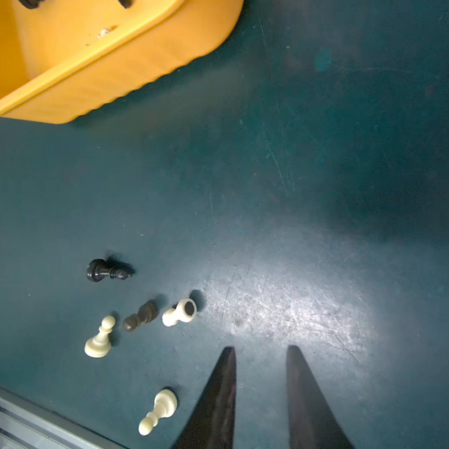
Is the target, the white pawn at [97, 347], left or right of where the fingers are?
left
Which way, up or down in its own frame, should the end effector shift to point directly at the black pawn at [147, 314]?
down
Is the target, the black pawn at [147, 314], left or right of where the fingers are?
left
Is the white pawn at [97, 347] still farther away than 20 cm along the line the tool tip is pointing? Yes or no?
no
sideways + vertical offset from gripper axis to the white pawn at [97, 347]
14.8 cm left, 11.8 cm down
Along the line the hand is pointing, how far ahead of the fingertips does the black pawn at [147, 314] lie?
10.1 cm
